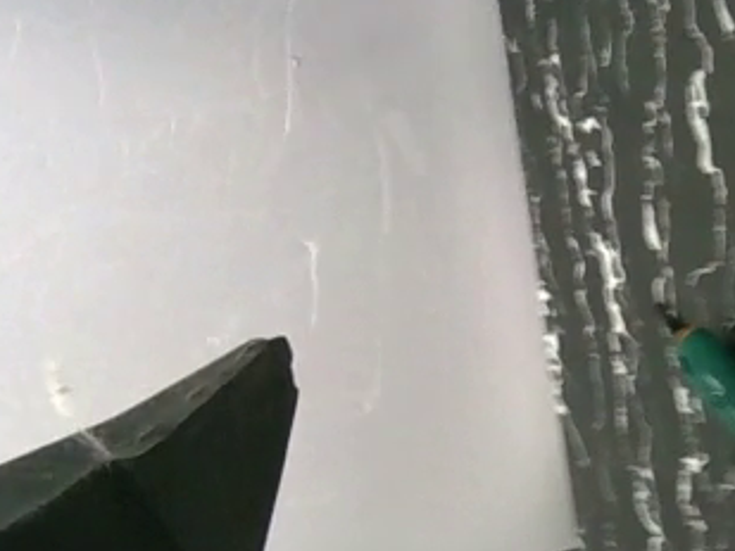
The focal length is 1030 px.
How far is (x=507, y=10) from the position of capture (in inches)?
26.07

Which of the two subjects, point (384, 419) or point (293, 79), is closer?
point (293, 79)

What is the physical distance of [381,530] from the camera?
2.469 feet

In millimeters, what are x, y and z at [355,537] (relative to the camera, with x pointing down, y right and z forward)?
(184, -5, 747)

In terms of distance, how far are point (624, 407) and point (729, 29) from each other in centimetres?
27.0

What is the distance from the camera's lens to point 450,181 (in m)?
0.733

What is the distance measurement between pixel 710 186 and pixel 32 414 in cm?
42.0

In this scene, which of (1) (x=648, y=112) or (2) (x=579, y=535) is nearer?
(1) (x=648, y=112)

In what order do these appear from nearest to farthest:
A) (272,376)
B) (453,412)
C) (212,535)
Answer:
(212,535) < (272,376) < (453,412)

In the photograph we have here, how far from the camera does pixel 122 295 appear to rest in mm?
672

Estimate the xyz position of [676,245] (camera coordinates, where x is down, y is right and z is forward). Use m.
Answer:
(-0.016, 0.168, 0.543)

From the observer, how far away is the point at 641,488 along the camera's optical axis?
0.644 meters

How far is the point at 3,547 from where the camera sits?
8.4 cm

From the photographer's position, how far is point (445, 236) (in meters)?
0.737

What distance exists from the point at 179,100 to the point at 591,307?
0.285m

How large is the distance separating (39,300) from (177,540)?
570 millimetres

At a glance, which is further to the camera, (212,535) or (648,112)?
(648,112)

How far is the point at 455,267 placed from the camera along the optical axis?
2.437ft

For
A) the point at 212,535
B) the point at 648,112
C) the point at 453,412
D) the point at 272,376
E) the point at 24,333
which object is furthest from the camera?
the point at 453,412

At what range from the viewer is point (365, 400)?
734 mm

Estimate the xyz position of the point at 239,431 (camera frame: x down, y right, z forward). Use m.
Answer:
(0.019, -0.015, 0.132)

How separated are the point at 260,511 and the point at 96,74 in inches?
21.53
